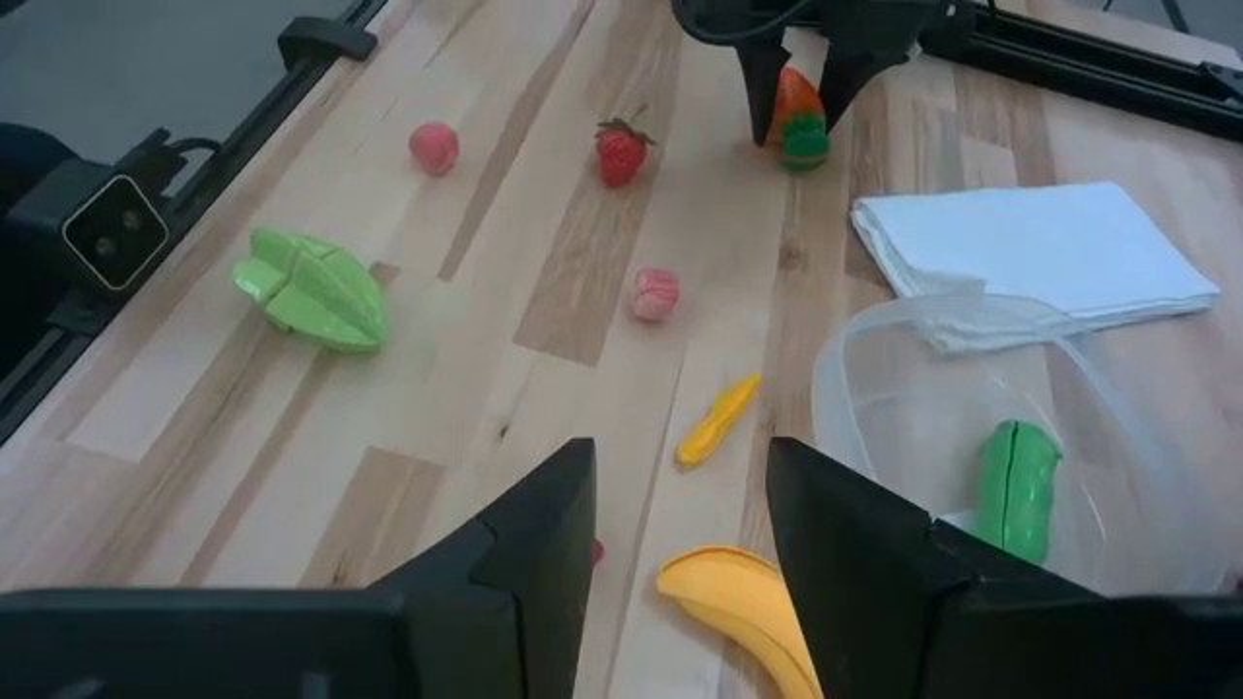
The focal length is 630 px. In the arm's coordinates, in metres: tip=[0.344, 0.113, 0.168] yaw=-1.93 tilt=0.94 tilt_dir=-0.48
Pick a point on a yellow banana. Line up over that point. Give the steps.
Yellow banana: pixel (739, 591)
Going straight down, the gripper lands at: (574, 635)
Gap right in the image ≈ 0.064 m
Gap up in the image ≈ 0.015 m
Image right, in the arm's axes = (cos(yaw), sin(yaw)) = (cos(-1.93), sin(-1.93)) = (-0.352, -0.936)
Image up, in the arm's axes = (-sin(yaw), cos(yaw)) = (0.936, -0.352)
Move = gap right · image right + gap up · image up = 0.064 · (-0.352, -0.936) + 0.015 · (0.936, -0.352) = (-0.008, -0.065) m
New position = tip + move = (0.344, 0.113) + (-0.008, -0.065) = (0.336, 0.048) m
Distance to move = √((-0.008)² + (-0.065)²) = 0.065 m
Already lined up (within 0.02 m)? 0.065 ≥ 0.02, so no
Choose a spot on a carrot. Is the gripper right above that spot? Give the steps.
Carrot: pixel (795, 107)
Going straight down, the gripper lands at: (574, 635)
Gap right in the image ≈ 0.134 m
Gap up in the image ≈ 0.332 m
Image right, in the arm's axes = (cos(yaw), sin(yaw)) = (cos(-1.93), sin(-1.93)) = (-0.352, -0.936)
Image up, in the arm's axes = (-sin(yaw), cos(yaw)) = (0.936, -0.352)
Move = gap right · image right + gap up · image up = 0.134 · (-0.352, -0.936) + 0.332 · (0.936, -0.352) = (0.264, -0.242) m
New position = tip + move = (0.344, 0.113) + (0.264, -0.242) = (0.608, -0.129) m
Distance to move = √(0.264² + (-0.242)²) = 0.358 m
Lined up (within 0.02 m)? 0.358 ≥ 0.02, so no
